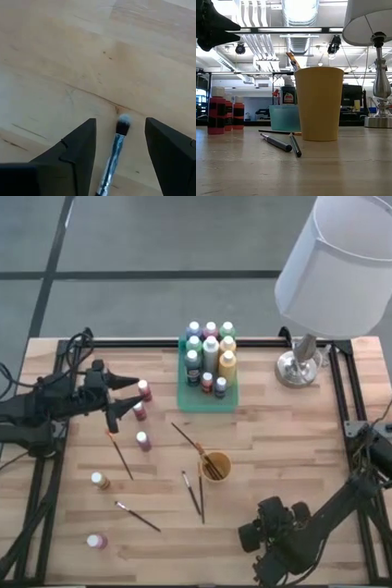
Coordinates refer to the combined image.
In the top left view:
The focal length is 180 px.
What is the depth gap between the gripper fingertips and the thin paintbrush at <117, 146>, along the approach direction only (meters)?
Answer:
0.006 meters.
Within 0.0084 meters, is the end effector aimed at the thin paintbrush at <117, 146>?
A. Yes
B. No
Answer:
B.
